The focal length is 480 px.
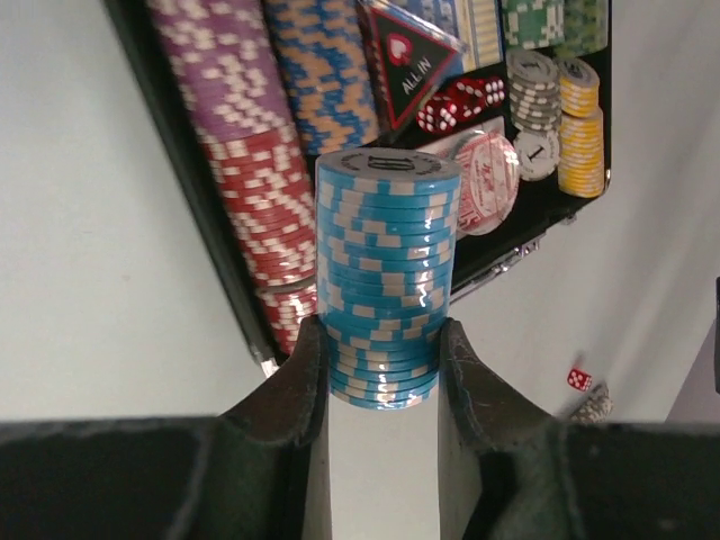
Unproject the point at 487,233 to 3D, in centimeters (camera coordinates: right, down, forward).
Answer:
(8.4, -2.4, 31.1)

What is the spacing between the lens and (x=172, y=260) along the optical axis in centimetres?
24.1

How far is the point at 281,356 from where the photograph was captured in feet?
0.821

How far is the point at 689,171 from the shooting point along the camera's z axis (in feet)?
1.657

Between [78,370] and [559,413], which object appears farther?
[559,413]

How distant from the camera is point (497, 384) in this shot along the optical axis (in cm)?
9.0

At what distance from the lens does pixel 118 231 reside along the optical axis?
0.225m

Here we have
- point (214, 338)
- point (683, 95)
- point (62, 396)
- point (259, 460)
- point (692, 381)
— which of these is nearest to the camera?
point (259, 460)

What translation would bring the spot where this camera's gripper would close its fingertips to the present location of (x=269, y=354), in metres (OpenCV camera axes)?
(-0.055, 0.024, 0.097)

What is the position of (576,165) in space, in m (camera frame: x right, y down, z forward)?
(0.154, -0.074, 0.331)

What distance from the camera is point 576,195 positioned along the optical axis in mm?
340

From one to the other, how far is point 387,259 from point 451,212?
0.77 inches

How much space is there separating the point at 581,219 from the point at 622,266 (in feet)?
0.346

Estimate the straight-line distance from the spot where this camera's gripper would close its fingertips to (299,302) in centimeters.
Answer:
9.0

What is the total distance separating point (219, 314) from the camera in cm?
26.1

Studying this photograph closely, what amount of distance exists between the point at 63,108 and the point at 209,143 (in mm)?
59

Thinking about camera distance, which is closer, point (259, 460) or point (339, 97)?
point (259, 460)

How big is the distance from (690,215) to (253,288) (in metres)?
0.540

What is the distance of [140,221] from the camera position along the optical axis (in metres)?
0.228

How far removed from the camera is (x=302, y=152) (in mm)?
220

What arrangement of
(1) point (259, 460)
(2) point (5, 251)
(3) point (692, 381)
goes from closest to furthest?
(1) point (259, 460) < (2) point (5, 251) < (3) point (692, 381)

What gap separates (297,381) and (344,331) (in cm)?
3.0

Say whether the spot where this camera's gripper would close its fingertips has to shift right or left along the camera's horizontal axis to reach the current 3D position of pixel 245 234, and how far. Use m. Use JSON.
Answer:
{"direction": "left", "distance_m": 0.060}

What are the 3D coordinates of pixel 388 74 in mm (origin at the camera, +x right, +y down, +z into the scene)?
(14, -95, 234)

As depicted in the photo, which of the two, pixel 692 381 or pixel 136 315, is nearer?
pixel 136 315

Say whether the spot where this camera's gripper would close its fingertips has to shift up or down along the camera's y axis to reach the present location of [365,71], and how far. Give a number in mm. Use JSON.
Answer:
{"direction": "up", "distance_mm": 107}

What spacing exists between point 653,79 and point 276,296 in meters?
0.407
